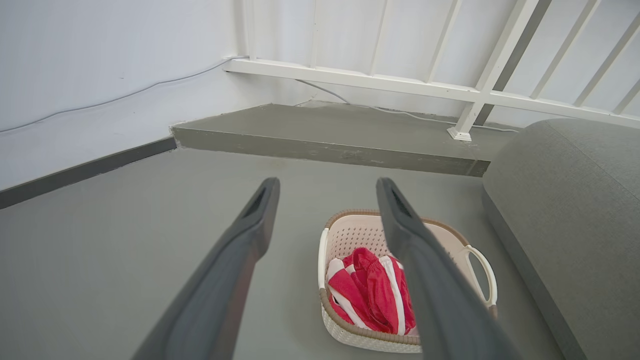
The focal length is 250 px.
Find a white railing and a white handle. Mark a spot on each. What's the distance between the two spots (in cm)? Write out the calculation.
White railing: at (478, 95), depth ≈ 81.9 cm
White handle: at (325, 231), depth ≈ 44.1 cm
Offset in the image plane ≈ 64.4 cm
Depth offset = 81.9 - 44.1 = 37.8 cm
Straight-line distance = √(offset in the image plane² + depth offset²) = √(64.4² + 37.8²) = 74.7 cm
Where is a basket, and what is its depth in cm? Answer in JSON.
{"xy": [354, 231], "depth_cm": 52.1}
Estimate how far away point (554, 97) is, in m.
0.90
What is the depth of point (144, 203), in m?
0.62
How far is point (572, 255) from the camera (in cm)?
40.2
